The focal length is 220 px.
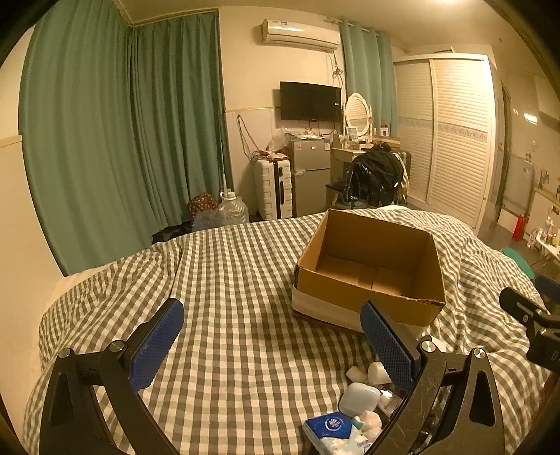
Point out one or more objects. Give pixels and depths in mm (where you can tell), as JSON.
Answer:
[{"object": "blue tissue pack", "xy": [331, 428]}, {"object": "small fridge", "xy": [310, 174], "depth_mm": 2025}, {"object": "pale earbud case", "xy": [358, 399], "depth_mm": 194}, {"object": "checked duvet", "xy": [228, 280], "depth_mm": 421}]

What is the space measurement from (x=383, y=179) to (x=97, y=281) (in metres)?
1.574

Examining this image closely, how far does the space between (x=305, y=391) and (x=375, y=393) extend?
9.1 cm

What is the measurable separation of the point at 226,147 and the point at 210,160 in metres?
0.235

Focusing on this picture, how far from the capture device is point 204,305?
1.176ft

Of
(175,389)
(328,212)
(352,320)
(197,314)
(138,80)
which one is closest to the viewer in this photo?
(175,389)

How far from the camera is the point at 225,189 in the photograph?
2.267 metres

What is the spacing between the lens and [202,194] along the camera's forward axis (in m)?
2.288

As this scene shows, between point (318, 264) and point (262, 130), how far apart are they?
203.4cm

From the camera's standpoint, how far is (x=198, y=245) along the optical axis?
0.548 meters

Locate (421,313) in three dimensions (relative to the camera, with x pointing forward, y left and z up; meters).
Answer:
(0.220, -0.197, -0.100)

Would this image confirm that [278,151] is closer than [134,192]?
No

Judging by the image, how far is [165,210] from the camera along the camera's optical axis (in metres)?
2.165

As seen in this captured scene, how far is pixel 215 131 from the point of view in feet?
6.695

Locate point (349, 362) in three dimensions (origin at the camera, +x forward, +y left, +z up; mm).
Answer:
(262, -114, -182)

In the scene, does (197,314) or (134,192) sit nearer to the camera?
(197,314)

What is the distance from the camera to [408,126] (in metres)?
2.228

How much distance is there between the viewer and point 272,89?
1898 millimetres
